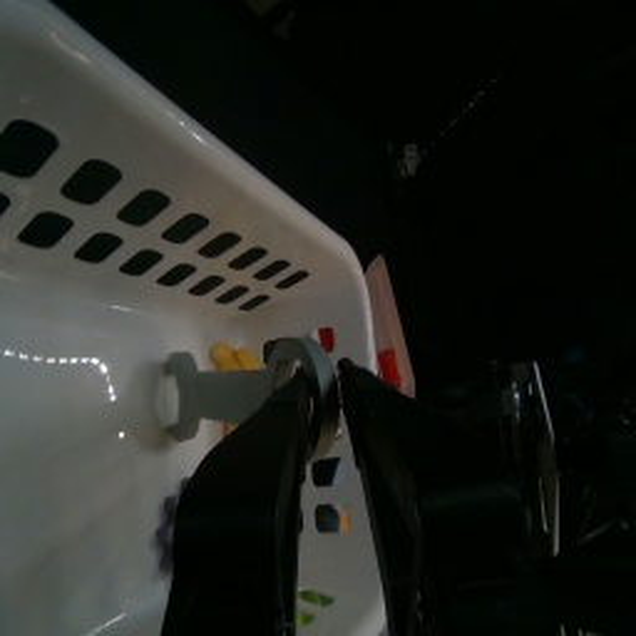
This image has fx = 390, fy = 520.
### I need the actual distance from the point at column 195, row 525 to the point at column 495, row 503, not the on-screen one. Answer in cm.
About 5.5 cm.

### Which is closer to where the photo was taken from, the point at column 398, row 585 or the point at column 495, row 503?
The point at column 495, row 503.

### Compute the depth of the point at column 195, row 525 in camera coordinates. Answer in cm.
About 7.0 cm.

